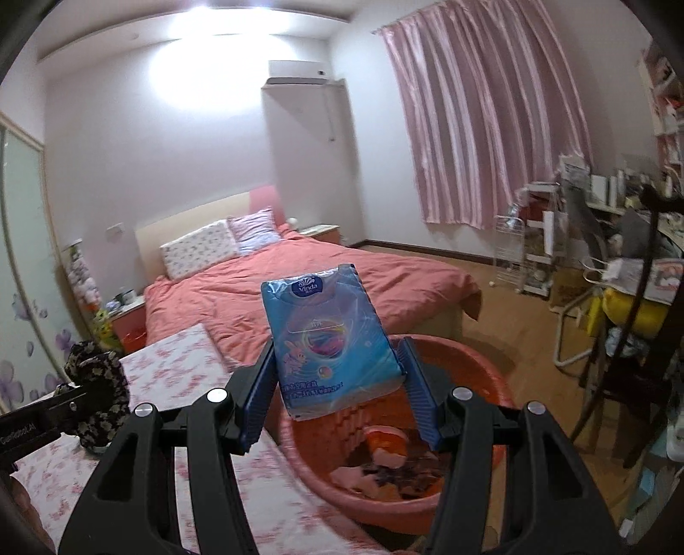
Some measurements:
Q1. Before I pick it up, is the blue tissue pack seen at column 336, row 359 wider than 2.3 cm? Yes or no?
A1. Yes

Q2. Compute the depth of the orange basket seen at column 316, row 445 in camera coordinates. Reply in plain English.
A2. 30.1 cm from the camera.

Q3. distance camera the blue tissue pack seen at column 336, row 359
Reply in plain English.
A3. Roughly 10.2 cm.

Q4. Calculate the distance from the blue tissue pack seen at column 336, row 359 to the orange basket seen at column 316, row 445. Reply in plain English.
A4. Roughly 27.9 cm in a straight line.

